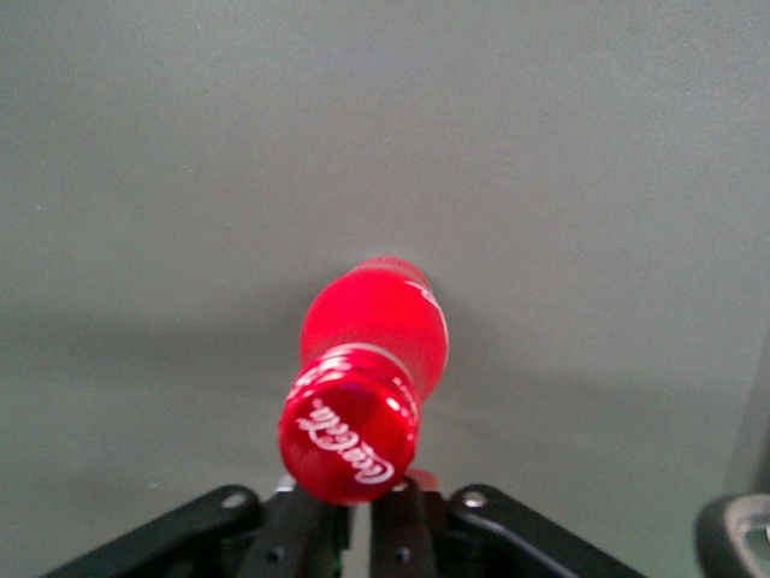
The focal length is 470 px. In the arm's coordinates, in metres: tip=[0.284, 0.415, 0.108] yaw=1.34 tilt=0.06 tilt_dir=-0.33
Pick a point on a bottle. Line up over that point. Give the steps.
Bottle: pixel (338, 432)
Where the gripper would land: (376, 340)
Gap right in the image ≈ 0.003 m
Gap up in the image ≈ 0.041 m (measured in the arm's xy plane; from this camera angle, the point appears below the landing spot)
Image right, in the arm's axes = (cos(yaw), sin(yaw)) = (cos(1.34), sin(1.34)) = (0.229, 0.973)
Image up, in the arm's axes = (-sin(yaw), cos(yaw)) = (-0.973, 0.229)
Move = gap right * image right + gap up * image up = 0.003 * (0.229, 0.973) + 0.041 * (-0.973, 0.229) = (-0.039, 0.012) m
Target = tip + move = (0.284, 0.415) + (-0.039, 0.012) = (0.245, 0.427) m
Distance to move = sqrt((-0.039)^2 + 0.012^2) = 0.041 m
Lined up to begin with (within 0.02 m)? 0.041 >= 0.02, so no
